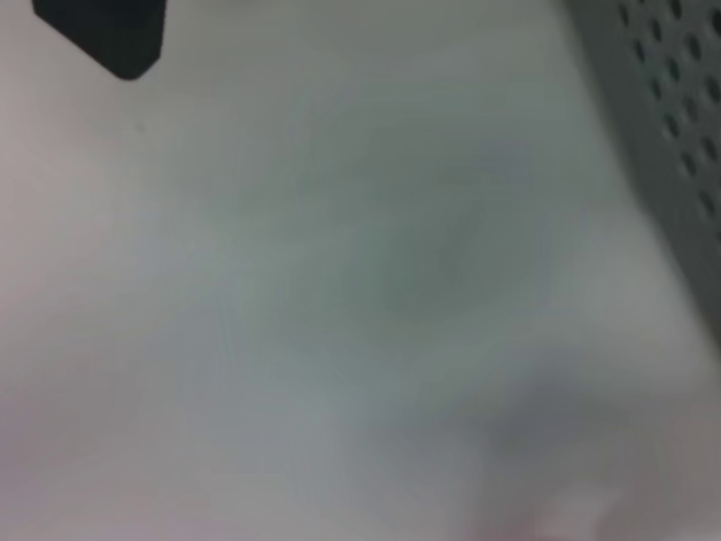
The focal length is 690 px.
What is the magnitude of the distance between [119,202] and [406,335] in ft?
0.31

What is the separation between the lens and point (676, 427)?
0.20 m

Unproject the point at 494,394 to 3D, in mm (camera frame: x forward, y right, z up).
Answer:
(201, 39, -36)

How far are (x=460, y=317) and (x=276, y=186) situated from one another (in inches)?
2.68

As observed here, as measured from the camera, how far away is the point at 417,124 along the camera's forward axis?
8.48 inches

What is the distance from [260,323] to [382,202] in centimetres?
5.2

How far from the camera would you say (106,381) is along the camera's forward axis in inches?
7.91

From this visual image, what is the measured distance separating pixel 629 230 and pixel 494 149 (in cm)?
4.7

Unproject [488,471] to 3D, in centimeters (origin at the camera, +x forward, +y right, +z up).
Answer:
(19.7, 3.6, -5.7)

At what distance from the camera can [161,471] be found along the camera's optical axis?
0.645ft

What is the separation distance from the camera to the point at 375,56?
8.54 inches

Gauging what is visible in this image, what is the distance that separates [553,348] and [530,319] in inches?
0.41

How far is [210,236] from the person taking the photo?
20.8 cm

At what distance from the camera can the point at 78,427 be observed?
0.652 feet

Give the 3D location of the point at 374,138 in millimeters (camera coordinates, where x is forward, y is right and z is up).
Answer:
(214, 4, 41)

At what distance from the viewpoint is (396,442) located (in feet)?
0.65

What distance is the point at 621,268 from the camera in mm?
209

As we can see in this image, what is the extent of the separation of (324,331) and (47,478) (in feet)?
0.28
